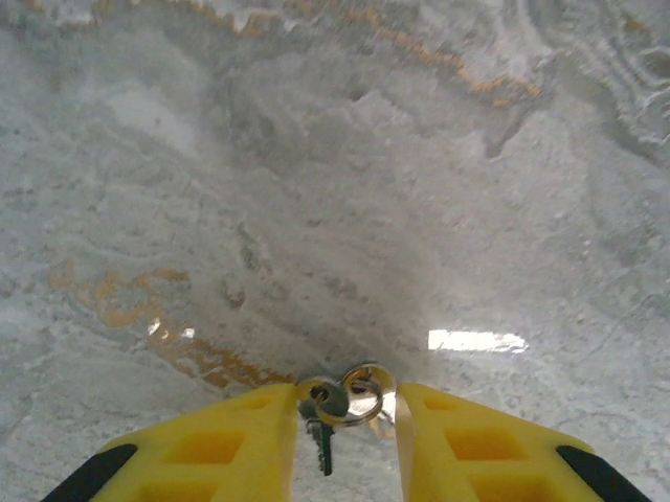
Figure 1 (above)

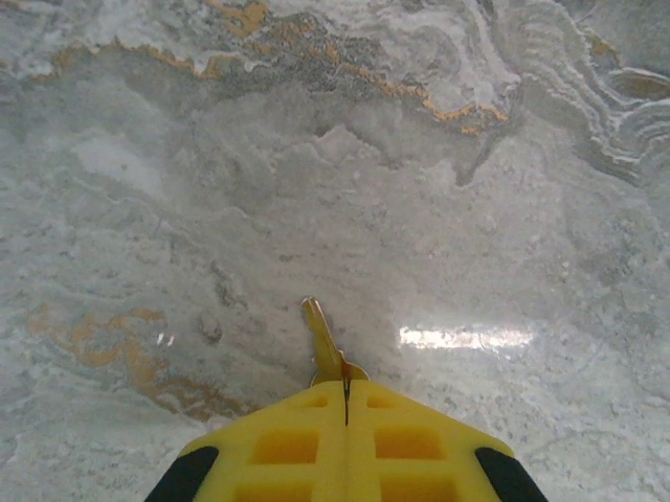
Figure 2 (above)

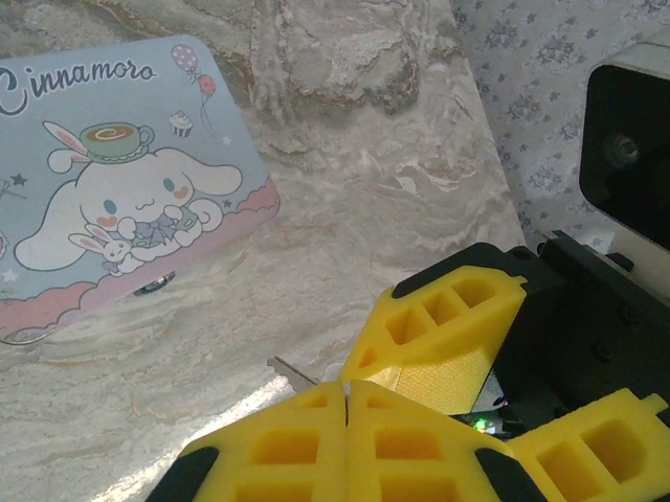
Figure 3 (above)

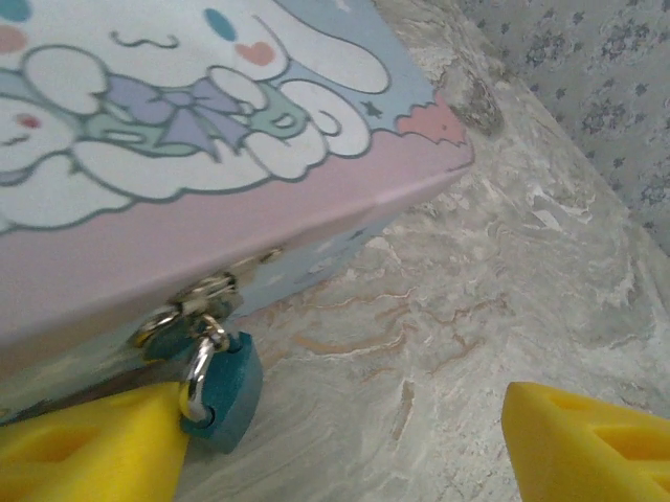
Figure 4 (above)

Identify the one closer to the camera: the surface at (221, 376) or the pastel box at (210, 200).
The pastel box at (210, 200)
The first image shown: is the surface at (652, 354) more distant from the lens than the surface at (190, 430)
Yes
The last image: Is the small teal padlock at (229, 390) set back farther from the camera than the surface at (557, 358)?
No
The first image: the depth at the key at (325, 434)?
102 millimeters
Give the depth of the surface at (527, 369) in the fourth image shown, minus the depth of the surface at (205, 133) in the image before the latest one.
-50 millimeters
